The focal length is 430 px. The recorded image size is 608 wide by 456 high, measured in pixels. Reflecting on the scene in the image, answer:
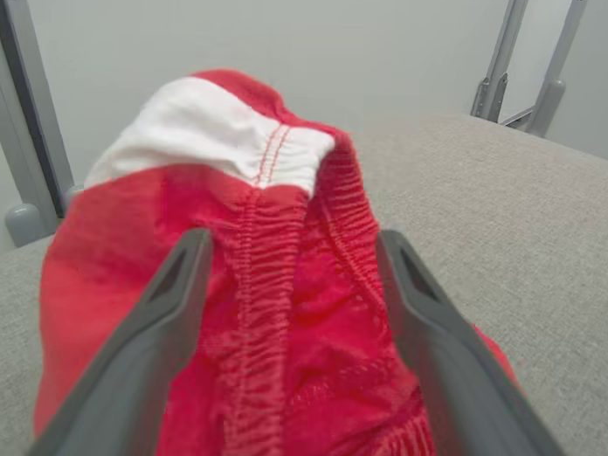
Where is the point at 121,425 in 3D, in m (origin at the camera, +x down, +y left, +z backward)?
(0.029, 0.026, -0.062)

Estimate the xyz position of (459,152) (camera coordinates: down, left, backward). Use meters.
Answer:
(-0.070, -0.146, -0.394)

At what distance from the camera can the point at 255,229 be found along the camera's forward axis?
0.386 ft

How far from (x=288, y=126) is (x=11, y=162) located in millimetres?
476

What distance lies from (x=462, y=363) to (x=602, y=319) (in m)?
0.22

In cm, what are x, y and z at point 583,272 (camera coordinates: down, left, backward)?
(2.8, -17.6, -26.5)

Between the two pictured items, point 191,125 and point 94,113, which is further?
point 94,113

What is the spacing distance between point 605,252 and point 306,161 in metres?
0.26

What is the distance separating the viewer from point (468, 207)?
316 millimetres

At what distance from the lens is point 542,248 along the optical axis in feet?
0.92

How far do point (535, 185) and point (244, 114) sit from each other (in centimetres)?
30.5

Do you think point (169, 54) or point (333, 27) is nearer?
point (169, 54)

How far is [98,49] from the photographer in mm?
476

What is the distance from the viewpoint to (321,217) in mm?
150

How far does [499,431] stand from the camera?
0.06 meters

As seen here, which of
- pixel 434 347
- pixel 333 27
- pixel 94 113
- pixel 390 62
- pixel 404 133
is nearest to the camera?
pixel 434 347

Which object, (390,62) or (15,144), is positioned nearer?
(15,144)

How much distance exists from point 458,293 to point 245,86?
169 millimetres

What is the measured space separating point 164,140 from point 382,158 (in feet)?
0.90

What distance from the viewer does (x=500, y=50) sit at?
1011mm

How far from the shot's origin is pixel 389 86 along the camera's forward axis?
2.748 ft

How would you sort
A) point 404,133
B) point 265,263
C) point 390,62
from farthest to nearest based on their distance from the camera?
point 390,62 > point 404,133 > point 265,263

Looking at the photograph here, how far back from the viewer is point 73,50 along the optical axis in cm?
46.1
